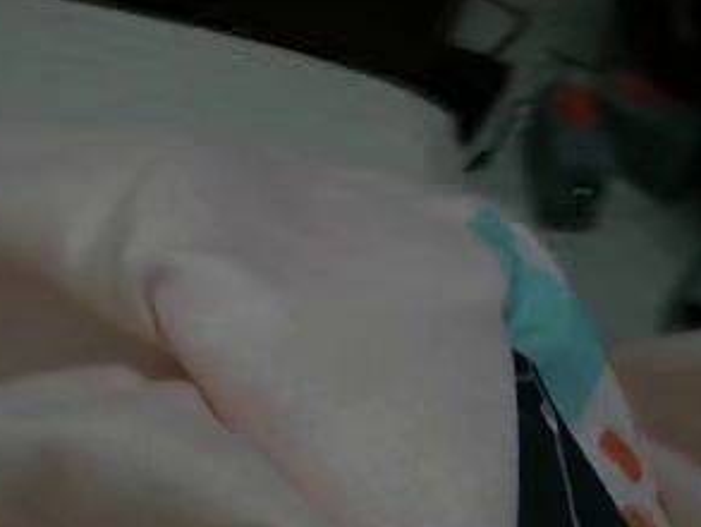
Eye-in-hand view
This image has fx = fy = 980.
I'd like to know which is nearer the camera: the surface at (x=427, y=463) or the surface at (x=381, y=123). Use a full sentence. Of the surface at (x=427, y=463) and the surface at (x=381, y=123), the shallower in depth is the surface at (x=427, y=463).
How far back from the lens is the surface at (x=245, y=307)? Use a full sentence. Along the camera's viewing axis, the surface at (x=245, y=307) is 0.076 m out.
depth of the surface at (x=348, y=238)
Use a full sentence. The surface at (x=348, y=238) is at a depth of 0.092 m.
